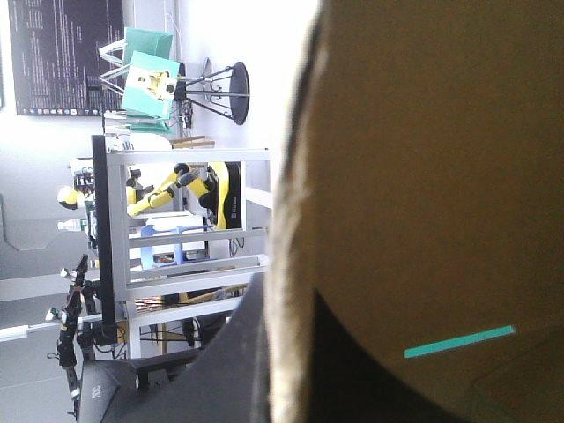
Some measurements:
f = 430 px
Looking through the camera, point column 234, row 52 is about 388 cm away.
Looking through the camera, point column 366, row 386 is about 7 cm away.
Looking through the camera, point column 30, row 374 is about 379 cm away.
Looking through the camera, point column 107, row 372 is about 176 cm away.
